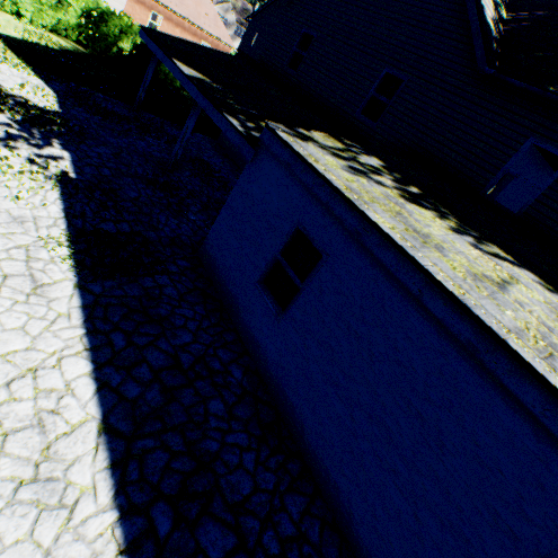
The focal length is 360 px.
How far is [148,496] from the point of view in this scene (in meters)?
4.21

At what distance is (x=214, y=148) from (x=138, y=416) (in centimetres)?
1406

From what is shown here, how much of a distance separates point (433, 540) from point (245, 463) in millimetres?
2401

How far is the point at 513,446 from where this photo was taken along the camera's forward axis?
12.8ft

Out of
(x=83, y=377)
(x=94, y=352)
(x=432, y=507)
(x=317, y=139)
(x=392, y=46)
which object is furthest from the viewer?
(x=392, y=46)

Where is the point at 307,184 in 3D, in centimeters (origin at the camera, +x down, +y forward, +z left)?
(-165, 614, -48)

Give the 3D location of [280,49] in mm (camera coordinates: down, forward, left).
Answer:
(-9856, 14772, -36)

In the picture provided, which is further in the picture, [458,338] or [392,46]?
[392,46]

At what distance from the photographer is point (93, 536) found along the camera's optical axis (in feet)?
12.1

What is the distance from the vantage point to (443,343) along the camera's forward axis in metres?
4.45

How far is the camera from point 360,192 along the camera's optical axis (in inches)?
227

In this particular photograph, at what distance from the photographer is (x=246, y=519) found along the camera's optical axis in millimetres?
4658

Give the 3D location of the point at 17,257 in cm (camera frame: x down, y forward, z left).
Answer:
(-36, 562, 422)

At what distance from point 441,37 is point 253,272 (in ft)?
28.7

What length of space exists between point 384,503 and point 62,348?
4711 mm

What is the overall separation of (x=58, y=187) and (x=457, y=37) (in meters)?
10.8

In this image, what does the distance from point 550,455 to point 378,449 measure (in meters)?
1.90

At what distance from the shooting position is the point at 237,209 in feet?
25.0

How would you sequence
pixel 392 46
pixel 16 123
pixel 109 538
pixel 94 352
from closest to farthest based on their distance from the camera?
1. pixel 109 538
2. pixel 94 352
3. pixel 16 123
4. pixel 392 46

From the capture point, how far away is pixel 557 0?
11.4 m

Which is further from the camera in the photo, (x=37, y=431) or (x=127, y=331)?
(x=127, y=331)

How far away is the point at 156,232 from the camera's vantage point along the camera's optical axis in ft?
27.4
